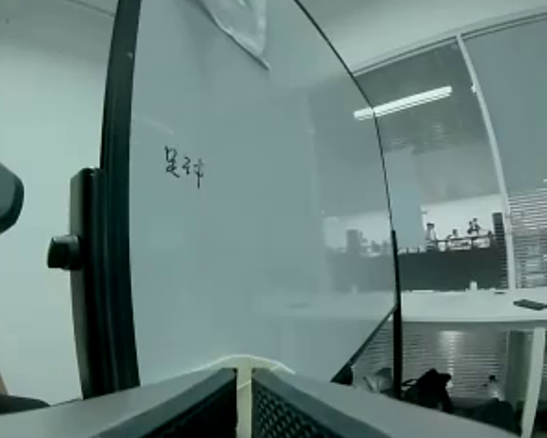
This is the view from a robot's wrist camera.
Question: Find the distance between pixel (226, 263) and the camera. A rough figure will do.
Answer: Pixel (226, 263) is at a depth of 28 cm.

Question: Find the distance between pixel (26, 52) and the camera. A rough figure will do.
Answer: Pixel (26, 52) is at a depth of 149 cm.

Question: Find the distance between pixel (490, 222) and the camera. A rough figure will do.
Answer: Pixel (490, 222) is at a depth of 150 cm.

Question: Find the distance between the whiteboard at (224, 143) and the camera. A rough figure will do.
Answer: The whiteboard at (224, 143) is at a depth of 30 cm.

